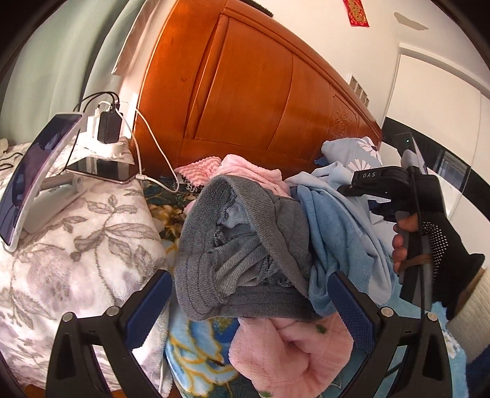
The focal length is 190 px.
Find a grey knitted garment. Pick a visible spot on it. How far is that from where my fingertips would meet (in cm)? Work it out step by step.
Where the fingertips would meet: pixel (247, 264), depth: about 13.1 cm
Grey knitted garment: pixel (244, 260), depth: about 17.6 cm
Forward = object depth - fingertip depth = 17.6 - 13.1 = 4.5 cm
Right of the fingertips: about -0.4 cm
Down from the fingertips: about 0.8 cm
Straight-line distance = sqrt(forward^2 + right^2 + down^2) = sqrt(4.5^2 + (-0.4)^2 + 0.8^2) = 4.6 cm
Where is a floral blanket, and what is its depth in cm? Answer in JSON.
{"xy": [101, 249], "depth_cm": 12.5}
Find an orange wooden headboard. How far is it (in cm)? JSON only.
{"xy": [230, 82], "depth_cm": 39.5}
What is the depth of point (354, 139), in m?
0.70
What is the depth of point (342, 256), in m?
0.16
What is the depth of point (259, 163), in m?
0.62
